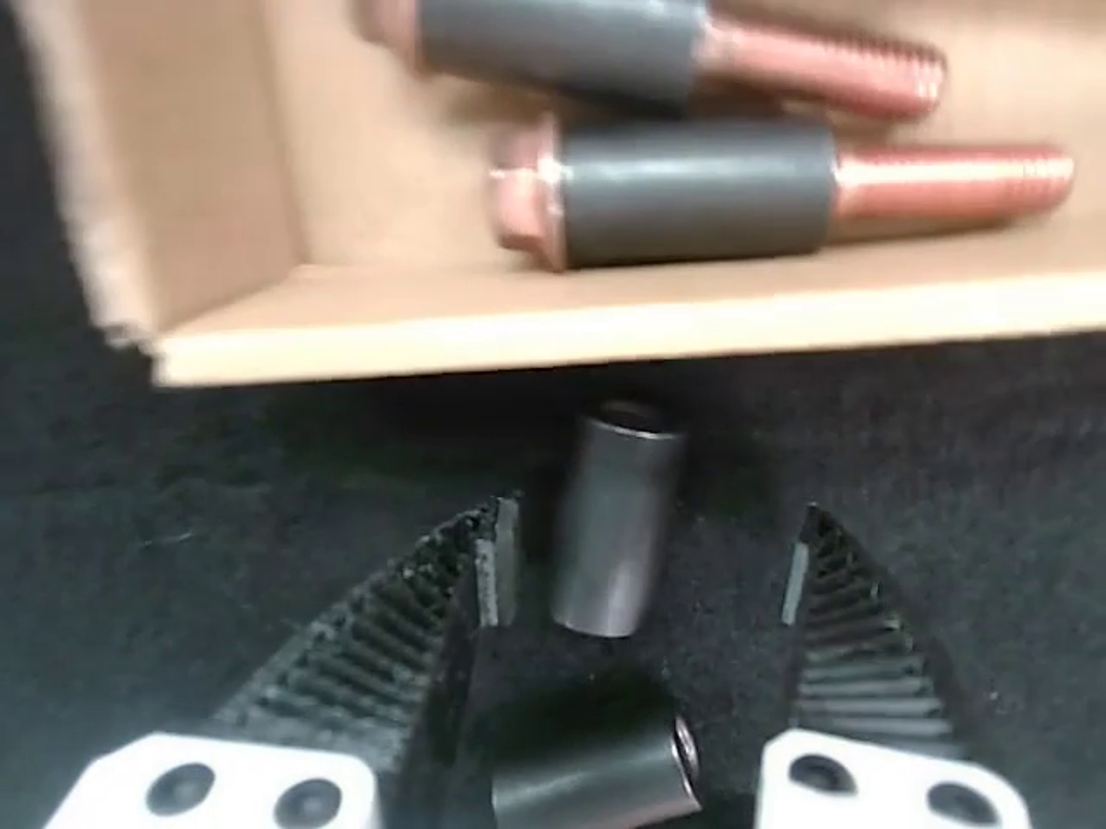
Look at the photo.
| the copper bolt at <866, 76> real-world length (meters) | 0.035 |
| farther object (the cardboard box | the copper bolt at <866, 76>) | cardboard box |
